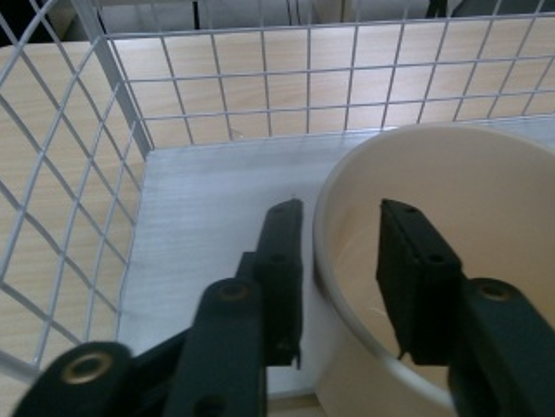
The camera depth at the surface at 184,277 is nineteen centimetres.
The camera is separated from the surface at 328,35 by thirty-five centimetres.
Along the camera's viewing axis, the surface at 127,221 is twenty-three centimetres out.
The surface at 280,376 appears at a camera distance of sixteen centimetres.
When the surface at 293,148 and the surface at 58,134 are compared by distance to the camera, the closer is the surface at 293,148.
The surface at 257,306 appears at a camera distance of seven centimetres.
Going straight from the surface at 280,376 to the surface at 58,134 covers twenty-three centimetres.
The direct distance between the surface at 293,148 and the surface at 184,277 works out to eleven centimetres.
